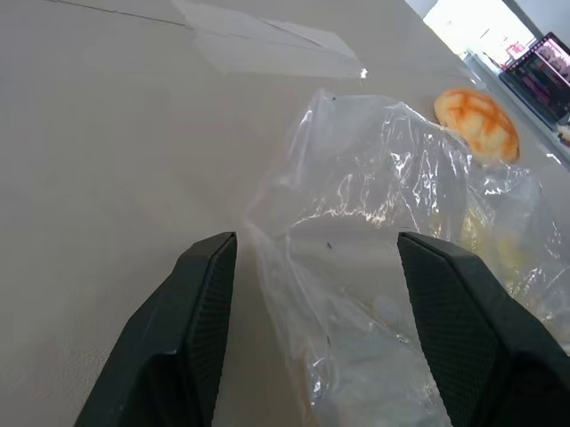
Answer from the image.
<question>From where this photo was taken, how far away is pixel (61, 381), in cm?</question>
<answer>About 7.7 centimetres from the camera.</answer>
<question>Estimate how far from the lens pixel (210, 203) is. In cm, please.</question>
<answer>Close to 12.5 centimetres.</answer>
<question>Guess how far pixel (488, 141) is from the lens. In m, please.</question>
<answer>It's about 0.303 metres away.</answer>
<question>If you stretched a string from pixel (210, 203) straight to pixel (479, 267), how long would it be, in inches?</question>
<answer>About 3.4 inches.</answer>
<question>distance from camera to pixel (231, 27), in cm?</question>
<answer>About 20.9 centimetres.</answer>
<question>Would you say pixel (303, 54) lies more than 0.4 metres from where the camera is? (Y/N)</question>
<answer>N</answer>
